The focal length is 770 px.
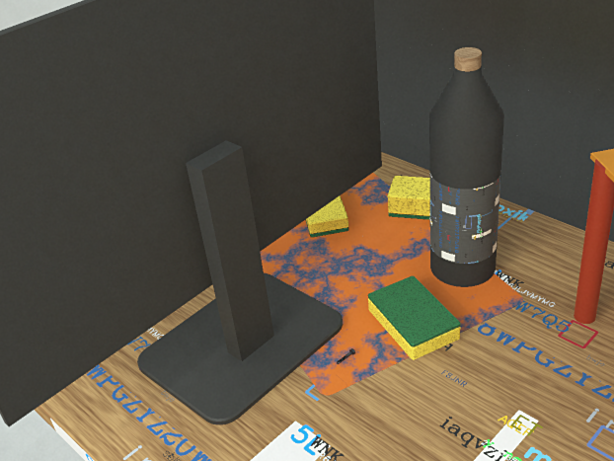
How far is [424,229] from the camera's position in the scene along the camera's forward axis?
1114mm

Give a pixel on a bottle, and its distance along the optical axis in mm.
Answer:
(465, 175), 902 mm

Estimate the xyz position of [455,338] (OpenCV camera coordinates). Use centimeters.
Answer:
(18.0, 13.0, 92.2)

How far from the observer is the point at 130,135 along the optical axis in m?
0.719

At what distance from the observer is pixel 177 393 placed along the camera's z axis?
893 millimetres

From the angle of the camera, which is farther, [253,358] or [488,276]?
[488,276]

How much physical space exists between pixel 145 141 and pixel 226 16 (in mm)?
147

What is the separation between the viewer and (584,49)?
1202mm

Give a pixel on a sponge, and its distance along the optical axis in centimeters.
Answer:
(410, 197), 111.8 centimeters

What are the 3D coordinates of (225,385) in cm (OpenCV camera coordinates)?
(-9.4, 18.0, 89.5)

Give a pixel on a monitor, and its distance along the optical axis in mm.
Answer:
(153, 170), 754 mm

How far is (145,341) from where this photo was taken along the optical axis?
985 mm

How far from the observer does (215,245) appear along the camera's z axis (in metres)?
0.822

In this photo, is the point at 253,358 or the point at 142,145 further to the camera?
the point at 253,358

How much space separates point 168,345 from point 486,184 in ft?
1.436

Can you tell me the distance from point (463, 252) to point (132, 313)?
0.420 meters

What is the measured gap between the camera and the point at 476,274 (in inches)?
39.10

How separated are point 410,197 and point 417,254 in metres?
0.094

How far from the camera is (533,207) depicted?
4.719ft
